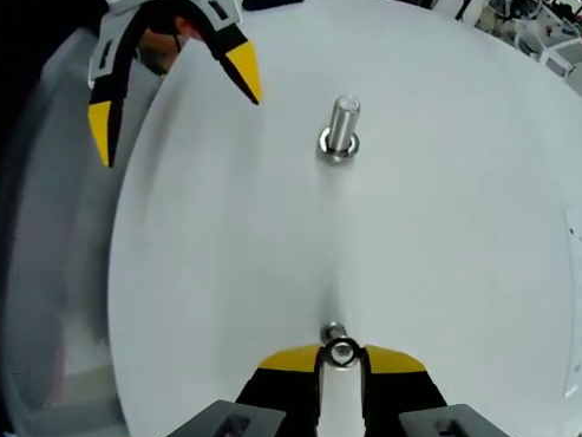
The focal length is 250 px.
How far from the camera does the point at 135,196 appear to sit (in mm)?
225

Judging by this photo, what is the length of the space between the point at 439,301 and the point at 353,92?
23.3cm

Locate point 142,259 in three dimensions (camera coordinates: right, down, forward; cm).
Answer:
(-14.3, 3.5, 20.6)

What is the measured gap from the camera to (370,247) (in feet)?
0.652

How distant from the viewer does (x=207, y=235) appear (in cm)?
20.9

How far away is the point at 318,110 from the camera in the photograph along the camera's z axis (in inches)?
9.51

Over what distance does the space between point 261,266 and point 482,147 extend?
0.279 m

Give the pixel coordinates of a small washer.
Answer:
(329, 354)

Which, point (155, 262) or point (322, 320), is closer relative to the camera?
point (322, 320)

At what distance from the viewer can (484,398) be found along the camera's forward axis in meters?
0.145

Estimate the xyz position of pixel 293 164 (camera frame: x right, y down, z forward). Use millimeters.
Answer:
(1, -49, 224)

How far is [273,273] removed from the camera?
0.197 m

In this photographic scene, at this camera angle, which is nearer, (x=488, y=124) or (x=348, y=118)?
(x=348, y=118)

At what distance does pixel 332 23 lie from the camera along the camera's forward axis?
299mm

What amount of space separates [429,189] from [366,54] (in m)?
0.204

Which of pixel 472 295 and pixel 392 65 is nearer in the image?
pixel 472 295

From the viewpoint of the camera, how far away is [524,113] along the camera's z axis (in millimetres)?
248

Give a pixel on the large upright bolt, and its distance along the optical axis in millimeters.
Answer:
(341,129), 182 millimeters

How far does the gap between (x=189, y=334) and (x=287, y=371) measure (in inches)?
5.74
